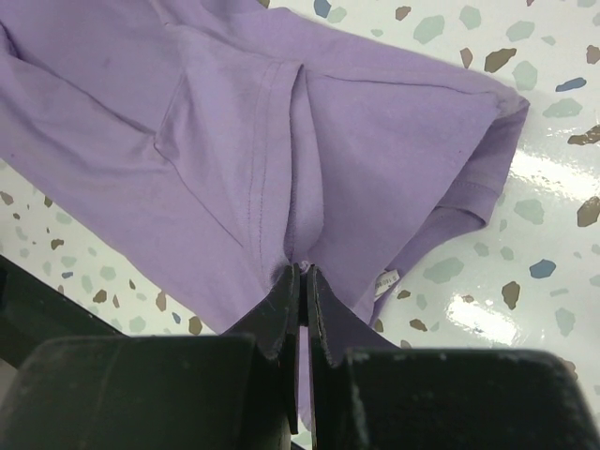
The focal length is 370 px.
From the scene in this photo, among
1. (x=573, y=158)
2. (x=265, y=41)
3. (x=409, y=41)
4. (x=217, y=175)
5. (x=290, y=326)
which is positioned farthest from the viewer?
(x=217, y=175)

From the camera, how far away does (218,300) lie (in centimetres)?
31.5

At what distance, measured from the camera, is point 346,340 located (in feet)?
0.25

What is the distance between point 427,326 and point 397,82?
0.567 feet

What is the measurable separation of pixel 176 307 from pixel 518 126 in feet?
1.01

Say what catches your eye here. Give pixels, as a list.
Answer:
- shirt (282, 141)

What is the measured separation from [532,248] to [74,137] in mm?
394

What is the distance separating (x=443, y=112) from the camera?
0.22 m

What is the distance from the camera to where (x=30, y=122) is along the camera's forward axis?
35.7 centimetres

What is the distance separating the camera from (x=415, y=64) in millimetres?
242

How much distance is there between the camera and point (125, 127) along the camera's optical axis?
326 mm

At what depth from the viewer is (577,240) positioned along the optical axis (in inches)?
9.29

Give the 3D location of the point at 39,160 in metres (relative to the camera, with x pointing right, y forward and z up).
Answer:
(-0.262, 0.357, 0.069)

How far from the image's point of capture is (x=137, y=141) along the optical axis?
323mm

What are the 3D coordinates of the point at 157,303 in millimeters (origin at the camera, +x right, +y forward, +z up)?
(-141, 344, -68)

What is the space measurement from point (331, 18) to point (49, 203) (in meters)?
0.32

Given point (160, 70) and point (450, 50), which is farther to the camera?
point (160, 70)

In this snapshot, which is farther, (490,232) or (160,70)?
(160,70)
